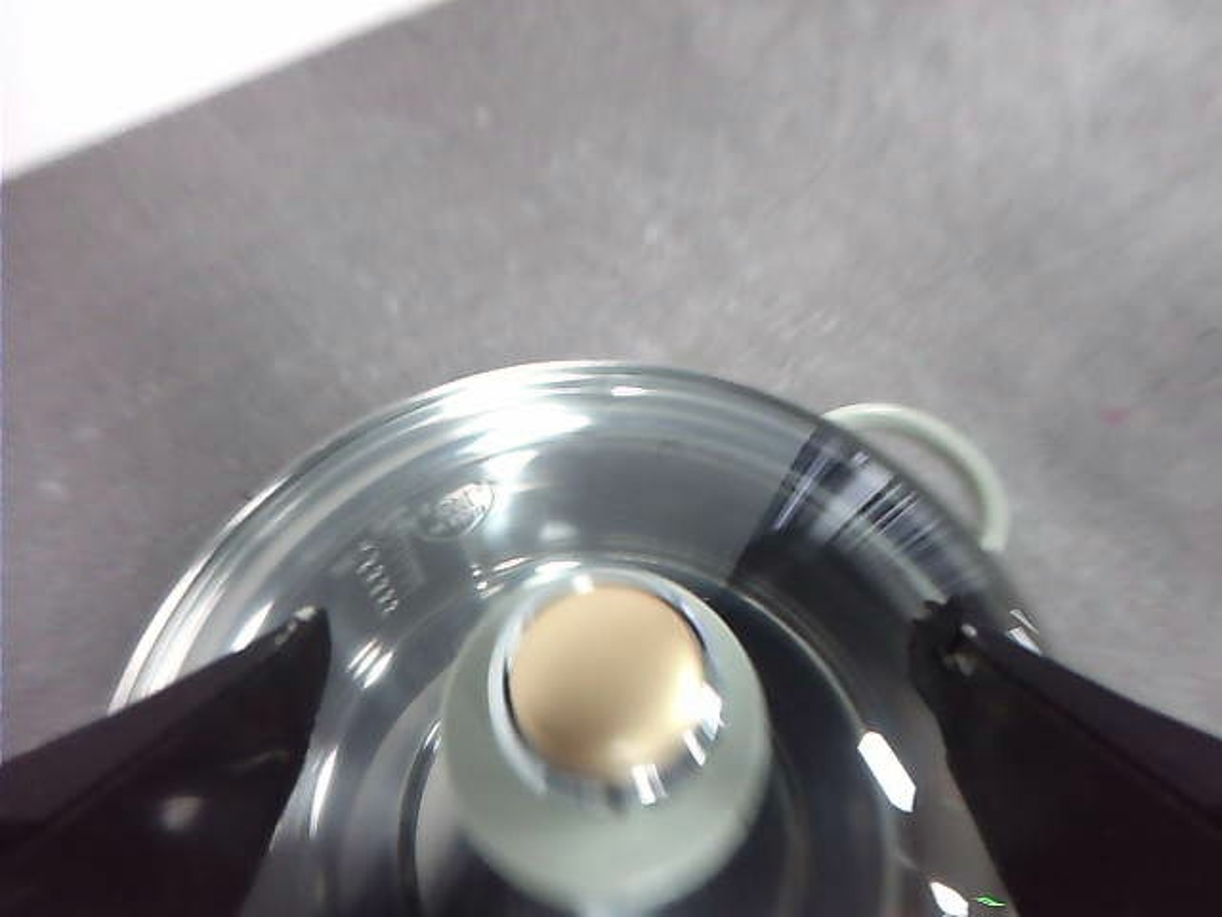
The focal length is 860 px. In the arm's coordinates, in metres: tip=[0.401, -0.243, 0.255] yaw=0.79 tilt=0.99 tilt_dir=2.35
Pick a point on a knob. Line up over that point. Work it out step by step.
Knob: pixel (611, 734)
Where the gripper would land: (622, 732)
Gap right in the image ≈ -0.002 m
Gap up in the image ≈ -0.001 m
Image right, in the arm's axes = (cos(yaw), sin(yaw)) = (cos(0.79), sin(0.79)) = (0.704, 0.710)
Image up, in the arm's axes = (-sin(yaw), cos(yaw)) = (-0.710, 0.704)
Move = gap right × image right + gap up × image up = -0.002 × (0.704, 0.710) + (-0.001) × (-0.710, 0.704) = (-0.001, -0.002) m
Target = tip + move = (0.401, -0.243) + (-0.001, -0.002) = (0.400, -0.245) m
Distance to move = √((-0.001)² + (-0.002)²) = 0.002 m
Lined up before moving (within 0.02 m)? 0.002 < 0.02, so yes
